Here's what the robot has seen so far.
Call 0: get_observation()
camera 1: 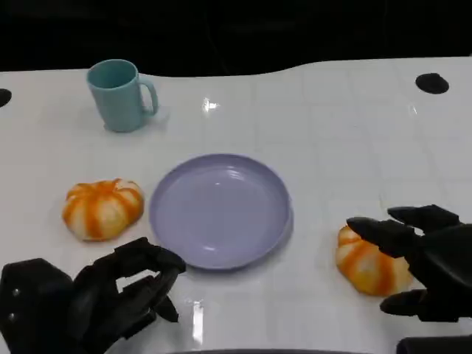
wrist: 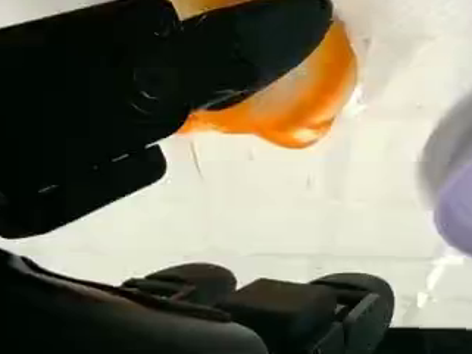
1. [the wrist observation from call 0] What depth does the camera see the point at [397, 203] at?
Roughly 14.3 inches
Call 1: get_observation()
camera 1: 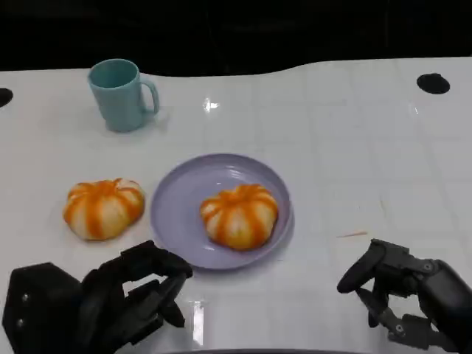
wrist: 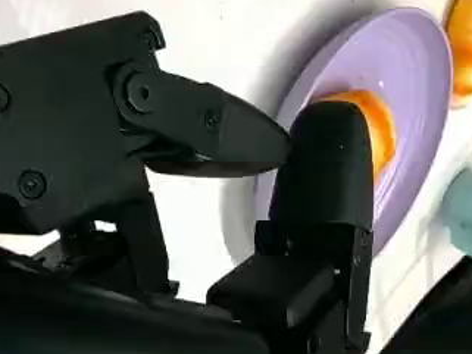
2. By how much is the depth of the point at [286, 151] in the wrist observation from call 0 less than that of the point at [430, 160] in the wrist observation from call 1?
4.2 inches
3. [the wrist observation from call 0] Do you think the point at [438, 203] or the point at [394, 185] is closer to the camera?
The point at [438, 203]
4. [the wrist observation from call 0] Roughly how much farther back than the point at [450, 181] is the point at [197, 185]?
Roughly 3.1 inches
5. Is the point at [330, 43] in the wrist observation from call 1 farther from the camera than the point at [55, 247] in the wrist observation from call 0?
No
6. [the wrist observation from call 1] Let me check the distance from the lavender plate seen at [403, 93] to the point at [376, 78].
Roughly 1.5 inches
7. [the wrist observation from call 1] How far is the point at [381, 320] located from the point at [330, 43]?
Roughly 13.9 inches
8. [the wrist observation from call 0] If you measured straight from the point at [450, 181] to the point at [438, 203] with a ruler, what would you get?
Roughly 0.7 inches
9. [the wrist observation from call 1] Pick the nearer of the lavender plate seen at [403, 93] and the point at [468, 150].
The lavender plate seen at [403, 93]
